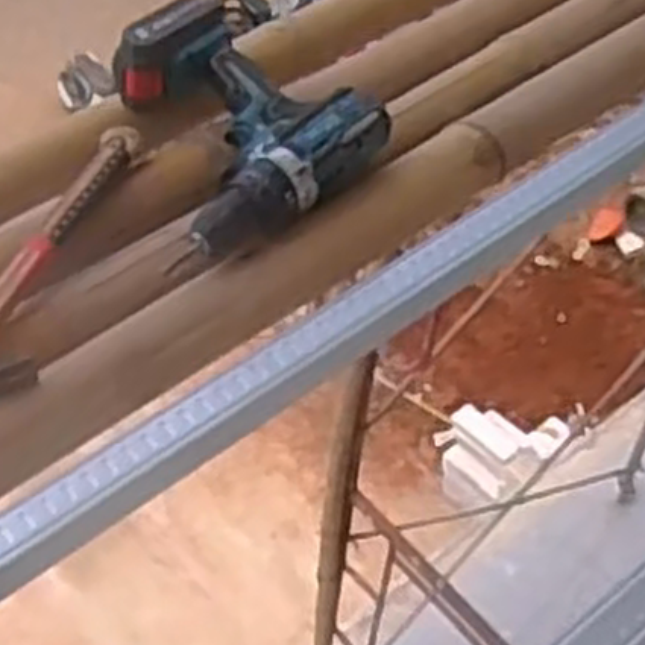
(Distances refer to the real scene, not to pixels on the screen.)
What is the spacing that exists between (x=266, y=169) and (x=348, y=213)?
87 mm

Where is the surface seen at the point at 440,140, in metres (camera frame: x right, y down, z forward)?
(0.097, -0.150, 0.994)

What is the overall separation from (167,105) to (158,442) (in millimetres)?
309

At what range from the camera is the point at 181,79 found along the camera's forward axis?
0.969 m

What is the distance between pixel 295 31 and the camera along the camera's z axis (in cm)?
110.1

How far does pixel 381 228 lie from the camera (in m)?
0.954

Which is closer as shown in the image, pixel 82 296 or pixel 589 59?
pixel 82 296

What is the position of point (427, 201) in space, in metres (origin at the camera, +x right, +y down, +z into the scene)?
(0.084, -0.098, 0.976)

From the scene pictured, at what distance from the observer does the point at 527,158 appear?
1033mm

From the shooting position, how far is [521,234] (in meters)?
0.989

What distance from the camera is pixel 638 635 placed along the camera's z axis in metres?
0.743

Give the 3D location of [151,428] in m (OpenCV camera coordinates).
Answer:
(-0.114, 0.070, 0.805)

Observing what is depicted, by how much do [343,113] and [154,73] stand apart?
16.0cm

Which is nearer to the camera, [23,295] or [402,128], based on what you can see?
[23,295]

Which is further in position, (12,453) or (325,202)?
(325,202)

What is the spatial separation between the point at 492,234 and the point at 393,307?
10.9cm

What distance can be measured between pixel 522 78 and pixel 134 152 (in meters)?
0.354

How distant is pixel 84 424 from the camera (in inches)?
32.72

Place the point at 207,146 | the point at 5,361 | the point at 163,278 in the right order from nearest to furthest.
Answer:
the point at 5,361 < the point at 163,278 < the point at 207,146

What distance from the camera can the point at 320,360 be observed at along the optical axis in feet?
2.901

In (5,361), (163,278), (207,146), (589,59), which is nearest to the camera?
(5,361)

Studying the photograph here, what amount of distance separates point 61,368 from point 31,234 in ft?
0.409

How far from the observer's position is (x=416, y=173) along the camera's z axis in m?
0.979
